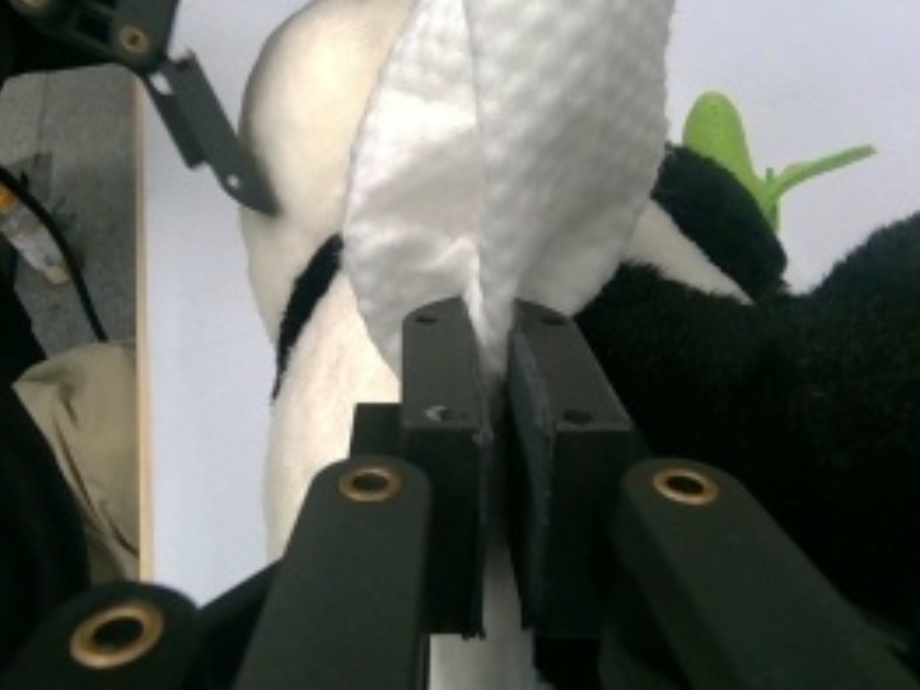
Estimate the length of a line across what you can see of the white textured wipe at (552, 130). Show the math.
Actual size ≈ 3.9 cm
Edge pixels: (366, 117), (663, 138)
Size in the image = √((663 − 366)² + (138 − 117)²) = 298 px
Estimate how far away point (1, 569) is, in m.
0.328
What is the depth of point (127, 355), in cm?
40.9
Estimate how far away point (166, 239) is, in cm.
33.7
